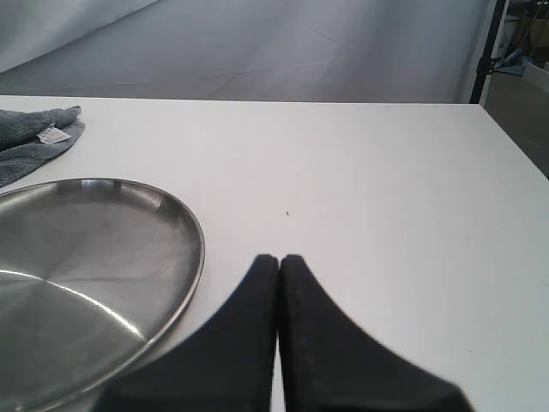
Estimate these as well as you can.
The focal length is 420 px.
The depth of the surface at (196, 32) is 105.6 cm.
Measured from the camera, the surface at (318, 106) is 66.1 cm away.
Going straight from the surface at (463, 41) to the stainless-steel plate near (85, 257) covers 103.1 cm.
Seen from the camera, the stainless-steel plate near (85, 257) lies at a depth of 36.9 cm.
